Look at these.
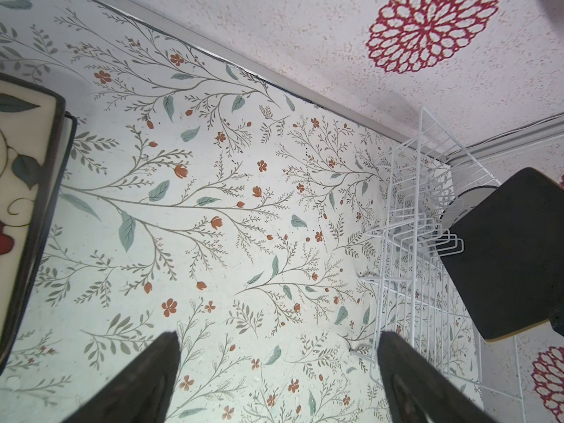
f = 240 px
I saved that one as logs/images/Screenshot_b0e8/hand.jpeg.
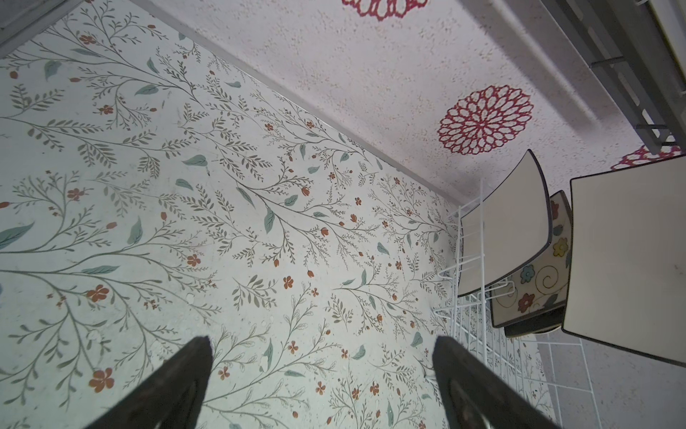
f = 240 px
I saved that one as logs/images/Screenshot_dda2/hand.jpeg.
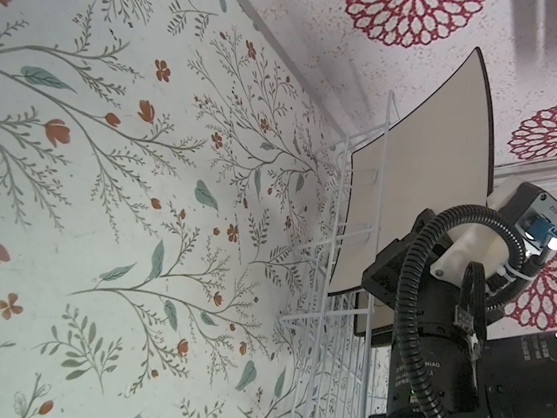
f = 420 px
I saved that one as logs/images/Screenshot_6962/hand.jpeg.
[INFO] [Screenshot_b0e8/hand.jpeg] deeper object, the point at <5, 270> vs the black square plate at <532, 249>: the black square plate at <532, 249>
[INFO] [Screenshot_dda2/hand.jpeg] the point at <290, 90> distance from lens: 51 centimeters
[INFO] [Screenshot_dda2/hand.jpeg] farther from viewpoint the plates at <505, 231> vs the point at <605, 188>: the plates at <505, 231>
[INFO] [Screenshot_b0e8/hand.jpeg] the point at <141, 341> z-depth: 25 centimeters
